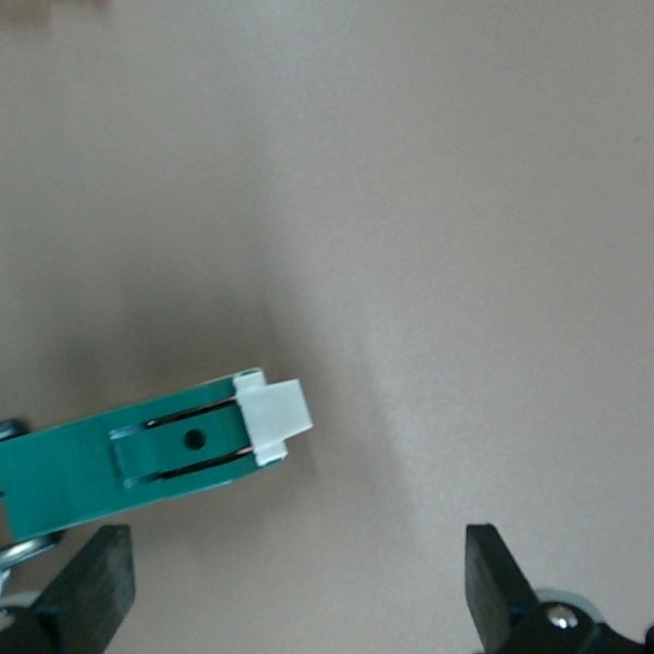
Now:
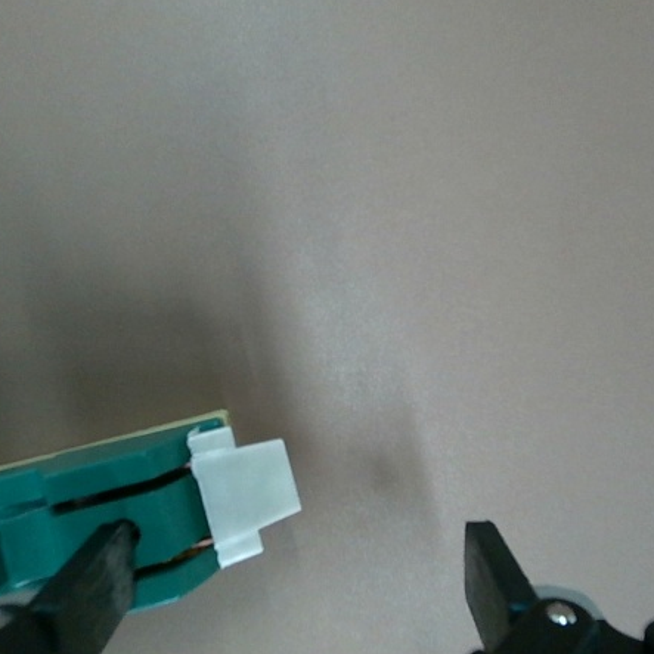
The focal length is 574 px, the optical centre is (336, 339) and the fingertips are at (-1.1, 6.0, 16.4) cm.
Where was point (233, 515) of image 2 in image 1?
[266, 429]
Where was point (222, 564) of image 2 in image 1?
[259, 464]
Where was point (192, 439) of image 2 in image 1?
[236, 380]
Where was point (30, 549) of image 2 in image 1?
[133, 455]
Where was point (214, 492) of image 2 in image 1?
[252, 414]
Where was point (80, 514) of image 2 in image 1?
[165, 428]
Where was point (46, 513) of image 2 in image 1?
[142, 430]
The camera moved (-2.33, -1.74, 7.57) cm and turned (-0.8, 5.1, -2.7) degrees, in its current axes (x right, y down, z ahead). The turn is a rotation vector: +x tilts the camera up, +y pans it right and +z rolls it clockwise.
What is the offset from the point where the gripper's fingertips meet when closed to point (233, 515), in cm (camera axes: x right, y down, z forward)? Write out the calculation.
In image 1: (266, 429)
Lens distortion: small
Without the rotation = (266, 429) rotated by (0.8, -5.1, 2.7) degrees = (210, 417)
Disparity in y = 417 − 515 = -98 px
Pixels from centre = 417 − 339 = 78 px
Depth = (focal length × move down − pixels from centre × move ahead) / disparity = (574 × (-1.74) − 78 × 7.57) / (-98) = (-998.76 − 590.46) / (-98) = -1589.22 / (-98) = 16.2 cm
Right of the camera = (x − centre x) × depth / focal length = (233 − 336) × 16.2 / 574 = -2.9 cm
Down from the camera = (y − centre y) × depth / focal length = (515 − 339) × 16.2 / 574 = 5.0 cm
From the fingertips = (right, down, depth) − fingertips = (-2.9, 5.0, 16.2) − (-1.1, 6.0, 16.4) = (-1.8, -1.0, -0.2) cm
Between the fingers? maybe
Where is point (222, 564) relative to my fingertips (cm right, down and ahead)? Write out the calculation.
In image 1: (259, 464)
Lens distortion: small
Without the rotation = (259, 464) rotated by (0.8, -5.1, 2.7) degrees = (201, 453)
Disparity in y = 453 − 564 = -111 px
Pixels from centre = 453 − 339 = 114 px
Depth = (focal length × move down − pixels from centre × move ahead) / disparity = (574 × (-1.74) − 114 × 7.57) / (-111) = (-998.76 − 862.98) / (-111) = -1861.74 / (-111) = 16.8 cm
Right of the camera = (x − centre x) × depth / focal length = (222 − 336) × 16.8 / 574 = -3.3 cm
Down from the camera = (y − centre y) × depth / focal length = (564 − 339) × 16.8 / 574 = 6.6 cm
From the fingertips = (right, down, depth) − fingertips = (-3.3, 6.6, 16.8) − (-1.1, 6.0, 16.4) = (-2.2, 0.6, 0.4) cm
Between the fingers? maybe
